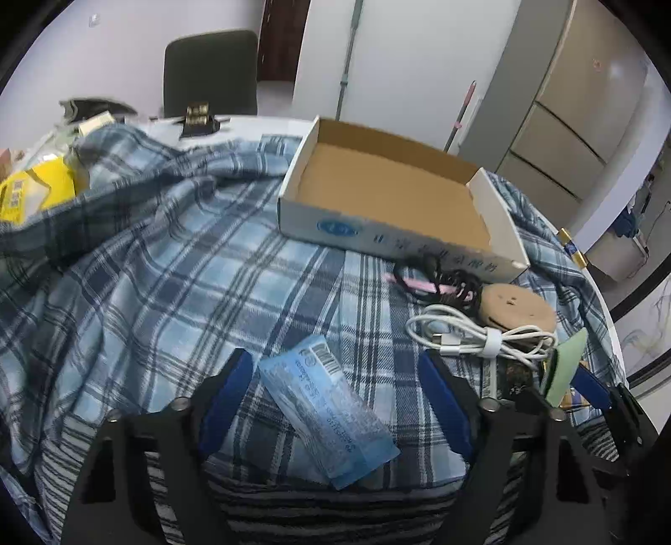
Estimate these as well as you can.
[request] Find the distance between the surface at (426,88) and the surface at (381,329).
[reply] 1361 millimeters
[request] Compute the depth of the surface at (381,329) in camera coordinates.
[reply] 176 millimeters
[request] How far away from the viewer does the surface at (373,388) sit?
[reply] 153 millimeters
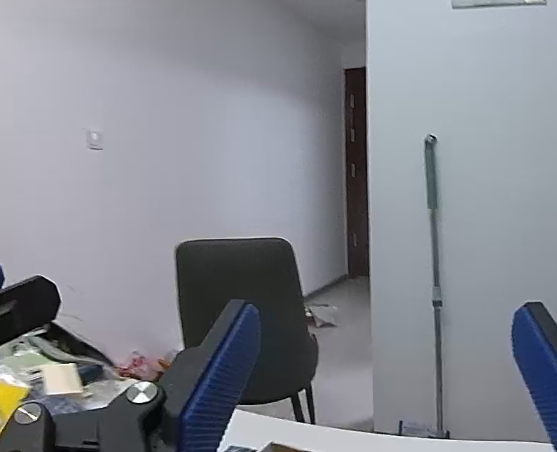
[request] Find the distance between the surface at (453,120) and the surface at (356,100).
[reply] 3108 millimeters
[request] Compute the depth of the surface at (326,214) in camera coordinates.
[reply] 4077 millimeters
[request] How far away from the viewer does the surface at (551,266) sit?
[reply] 1168 millimeters
